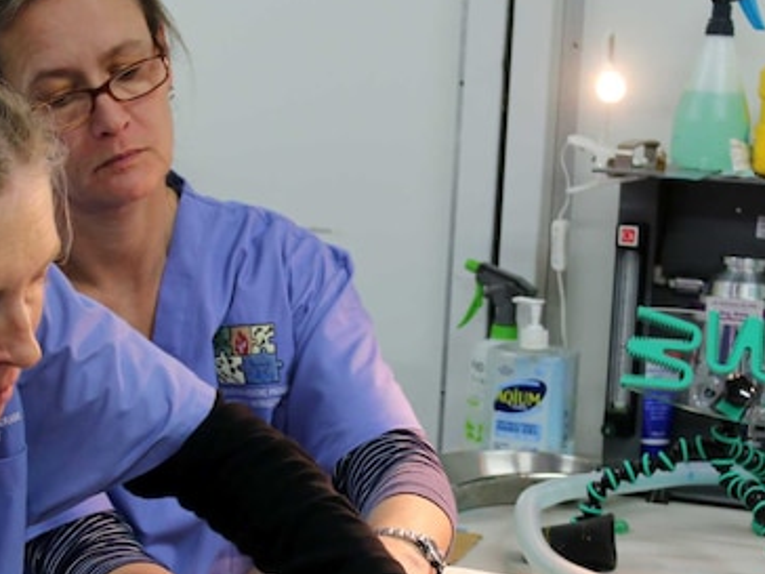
### Give the depth of the metal bowl at pixel (505, 474) relative to the camera. [cm] Answer in JSON.
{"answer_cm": 303}

### Could you estimate how much farther point (288, 156) is from the camera than the plastic container at pixel (717, 85) (cm)? Answer in JSON.
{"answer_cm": 47}

### How far back from the lens is point (225, 53) (cm)? Answer in JSON.
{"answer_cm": 354}

### How far off is the hand sanitizer bottle at pixel (532, 387) from whoever took this picture (cm)? Answer in JSON.
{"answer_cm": 311}

### From this vantage point, how far off is point (745, 217) (cm)? Answer in JSON.
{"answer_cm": 313}

### What's the distance from my viewpoint to point (562, 28) (cm)? Answer in JSON.
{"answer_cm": 330}

